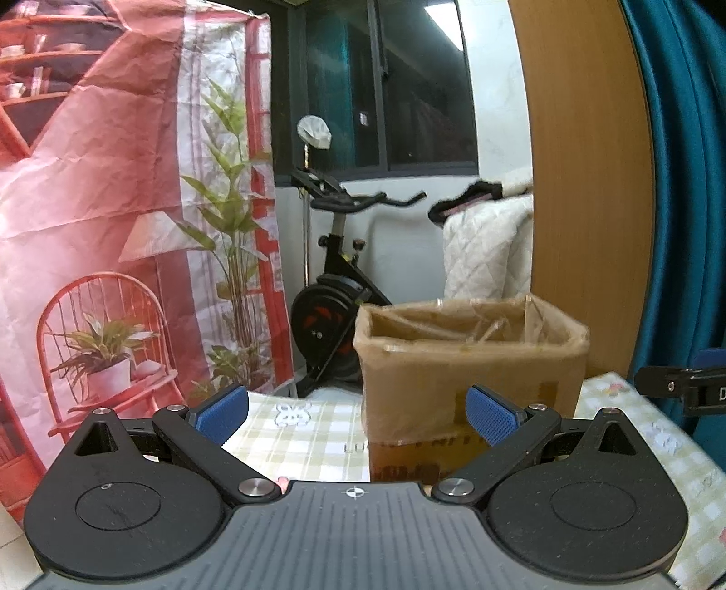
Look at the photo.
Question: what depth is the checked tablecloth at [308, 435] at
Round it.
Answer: Somewhere near 57 centimeters.

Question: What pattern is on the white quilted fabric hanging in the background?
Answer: Diamond-shaped stitching

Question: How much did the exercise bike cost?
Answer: Can't tell from the photo

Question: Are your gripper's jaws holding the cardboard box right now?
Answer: No, the cardboard box is standing on the table beyond the gripper.

